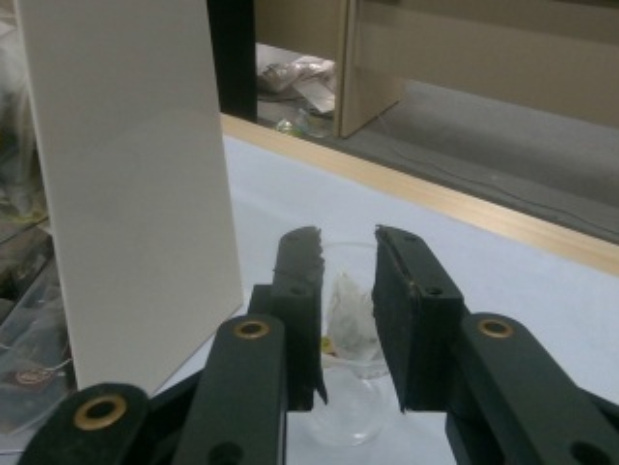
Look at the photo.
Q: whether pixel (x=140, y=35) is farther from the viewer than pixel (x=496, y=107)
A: No
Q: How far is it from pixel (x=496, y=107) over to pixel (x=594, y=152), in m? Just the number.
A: 0.52
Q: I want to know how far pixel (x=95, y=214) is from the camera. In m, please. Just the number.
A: 0.17
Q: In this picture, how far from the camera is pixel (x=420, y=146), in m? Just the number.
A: 1.83
